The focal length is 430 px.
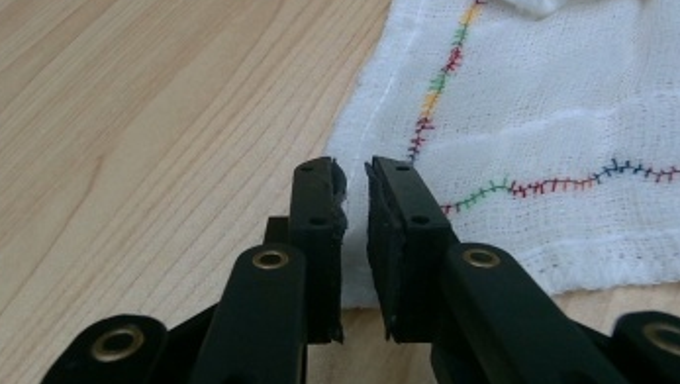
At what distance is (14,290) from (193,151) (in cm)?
7.0

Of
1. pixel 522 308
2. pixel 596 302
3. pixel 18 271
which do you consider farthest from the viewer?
pixel 18 271

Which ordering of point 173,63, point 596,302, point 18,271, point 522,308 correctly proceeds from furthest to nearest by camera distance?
point 173,63
point 18,271
point 596,302
point 522,308

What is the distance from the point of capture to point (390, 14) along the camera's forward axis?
0.158 m

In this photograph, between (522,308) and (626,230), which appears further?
(626,230)

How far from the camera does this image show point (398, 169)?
10.4cm

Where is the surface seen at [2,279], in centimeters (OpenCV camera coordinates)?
(-10.7, 2.8, 12.9)

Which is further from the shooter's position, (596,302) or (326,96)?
(326,96)

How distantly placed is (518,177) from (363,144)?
0.151 ft

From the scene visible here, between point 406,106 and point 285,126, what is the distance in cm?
4.0

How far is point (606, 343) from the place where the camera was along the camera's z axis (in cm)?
6.3

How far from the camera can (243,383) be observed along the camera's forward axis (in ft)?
0.167

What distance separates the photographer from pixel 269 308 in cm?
6.2

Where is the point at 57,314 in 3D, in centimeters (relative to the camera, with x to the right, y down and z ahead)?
(-8.4, 3.7, 12.2)

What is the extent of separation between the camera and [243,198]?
13.2cm

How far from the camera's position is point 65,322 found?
121 millimetres

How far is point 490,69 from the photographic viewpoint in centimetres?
14.4

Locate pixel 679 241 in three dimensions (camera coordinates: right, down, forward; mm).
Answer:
(88, 13, 113)

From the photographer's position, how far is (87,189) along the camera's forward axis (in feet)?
0.460

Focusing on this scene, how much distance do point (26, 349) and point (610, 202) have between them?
6.77 inches

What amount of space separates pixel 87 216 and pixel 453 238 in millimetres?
118

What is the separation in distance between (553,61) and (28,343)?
18.4cm

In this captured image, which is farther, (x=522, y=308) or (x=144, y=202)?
(x=144, y=202)
